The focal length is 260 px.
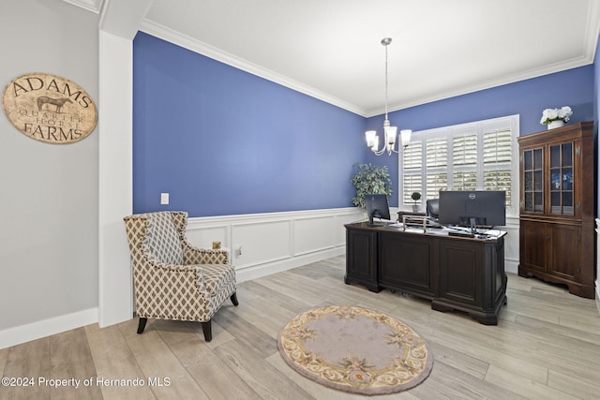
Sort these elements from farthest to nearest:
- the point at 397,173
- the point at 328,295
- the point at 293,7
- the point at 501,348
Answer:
the point at 397,173 → the point at 328,295 → the point at 293,7 → the point at 501,348

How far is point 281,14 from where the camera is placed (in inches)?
109

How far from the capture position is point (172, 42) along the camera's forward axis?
3098mm

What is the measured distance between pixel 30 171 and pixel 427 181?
5.66 m

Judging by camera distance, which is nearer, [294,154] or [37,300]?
[37,300]

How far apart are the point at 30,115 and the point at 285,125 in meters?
3.00

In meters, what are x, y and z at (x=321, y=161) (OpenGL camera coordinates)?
(0.41, 0.74, -5.06)

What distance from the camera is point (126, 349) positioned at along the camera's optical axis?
7.01 ft

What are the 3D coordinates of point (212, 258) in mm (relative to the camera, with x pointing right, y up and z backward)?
(-964, -639, -2896)

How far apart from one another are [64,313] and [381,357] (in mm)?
2815

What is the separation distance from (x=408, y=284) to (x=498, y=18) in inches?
121

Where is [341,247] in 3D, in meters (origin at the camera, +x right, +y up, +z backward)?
(0.87, -0.99, -5.46)

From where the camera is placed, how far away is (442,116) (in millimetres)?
4988

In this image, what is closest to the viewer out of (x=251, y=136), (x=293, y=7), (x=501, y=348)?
(x=501, y=348)

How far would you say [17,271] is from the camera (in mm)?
2207

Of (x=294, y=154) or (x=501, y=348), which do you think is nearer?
(x=501, y=348)

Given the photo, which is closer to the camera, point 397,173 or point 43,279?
point 43,279

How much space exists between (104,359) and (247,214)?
219 cm

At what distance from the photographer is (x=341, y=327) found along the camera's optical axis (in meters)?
2.48

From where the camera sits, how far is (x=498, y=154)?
441 centimetres

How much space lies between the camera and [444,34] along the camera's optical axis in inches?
122

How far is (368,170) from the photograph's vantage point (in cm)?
578

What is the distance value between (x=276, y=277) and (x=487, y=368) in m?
2.68
